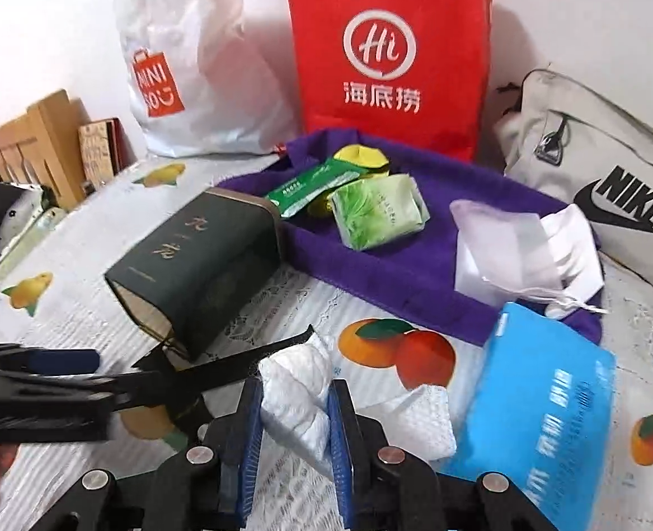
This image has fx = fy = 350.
- What is the distance between the camera and the spot at (342,163) in centimeters? Digits only.
= 36.5
- How far are the spot at (373,61) and the spot at (308,41) from each other in centimeters? Digits only.
= 8.8
- Find the depth of the spot at (82,85). (in centimeters) Digits only.
= 65.2
